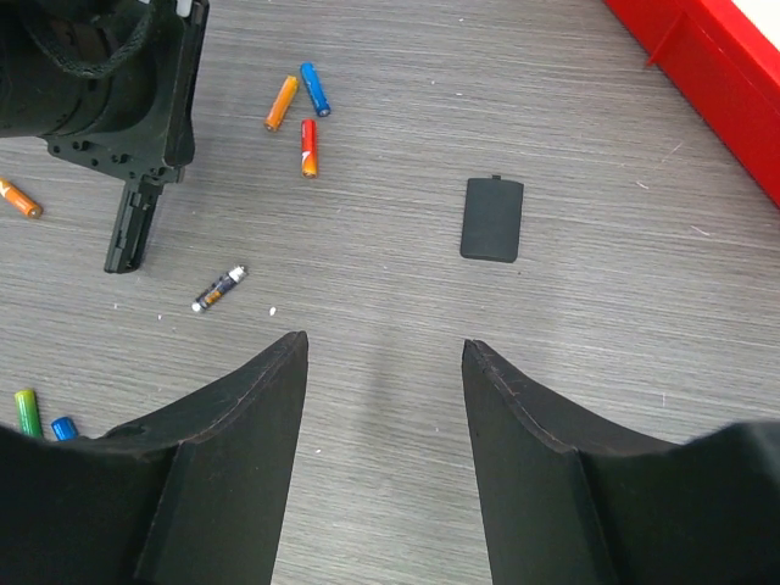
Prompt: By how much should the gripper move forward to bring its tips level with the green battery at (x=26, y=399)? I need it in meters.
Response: 0.065

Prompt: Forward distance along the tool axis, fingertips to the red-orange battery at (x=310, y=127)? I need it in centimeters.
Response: 22.7

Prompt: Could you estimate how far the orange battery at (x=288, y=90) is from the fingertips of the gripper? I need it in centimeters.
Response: 26.9

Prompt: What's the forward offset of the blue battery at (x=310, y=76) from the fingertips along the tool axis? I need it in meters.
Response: 0.264

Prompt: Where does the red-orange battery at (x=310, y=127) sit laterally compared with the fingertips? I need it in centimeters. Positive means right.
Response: -5.7

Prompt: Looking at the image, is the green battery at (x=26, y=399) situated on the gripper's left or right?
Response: left

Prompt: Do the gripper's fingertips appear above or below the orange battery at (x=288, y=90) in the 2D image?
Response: below

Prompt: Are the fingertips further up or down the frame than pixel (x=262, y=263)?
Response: down

